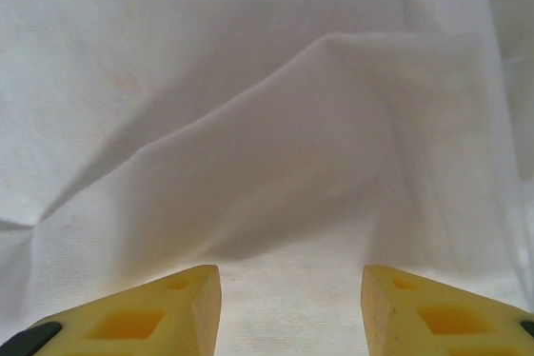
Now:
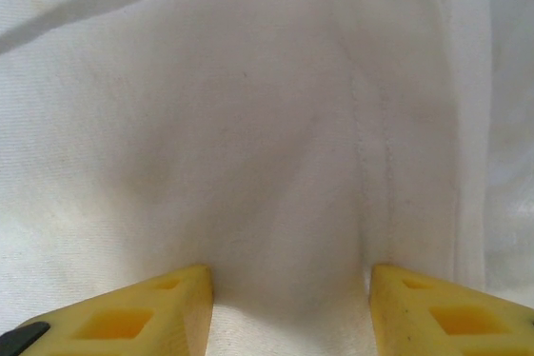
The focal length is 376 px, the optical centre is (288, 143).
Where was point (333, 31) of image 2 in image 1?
[270, 181]
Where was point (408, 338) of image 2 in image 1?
on the gripper
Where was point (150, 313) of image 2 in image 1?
on the gripper
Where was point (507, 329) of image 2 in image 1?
on the gripper
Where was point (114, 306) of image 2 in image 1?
on the gripper
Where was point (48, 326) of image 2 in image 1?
on the gripper
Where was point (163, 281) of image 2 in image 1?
on the gripper
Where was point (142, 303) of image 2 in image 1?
on the gripper
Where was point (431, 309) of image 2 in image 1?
on the gripper
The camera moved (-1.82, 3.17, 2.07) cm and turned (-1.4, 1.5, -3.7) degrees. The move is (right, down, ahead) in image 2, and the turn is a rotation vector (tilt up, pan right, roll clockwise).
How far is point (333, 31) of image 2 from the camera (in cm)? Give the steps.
In image 1: (270, 181)
Lens distortion: small
Without the rotation = (270, 181) rotated by (1.4, -1.5, 3.7) degrees = (258, 170)
Parallax in y = 170 − 31 = 139 px
Pixels from centre = 170 − 143 = 27 px
Depth = (focal length × move down − pixels from centre × move ahead) ÷ parallax = (376 × 3.17 − 27 × 2.07) ÷ 139 = (1191.92 − 55.89) ÷ 139 = 1136.03 ÷ 139 = 8.2 cm
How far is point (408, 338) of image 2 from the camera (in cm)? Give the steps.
In image 1: it moves with the camera, so can't triangulate
Depth by eye ≈ 6.6 cm
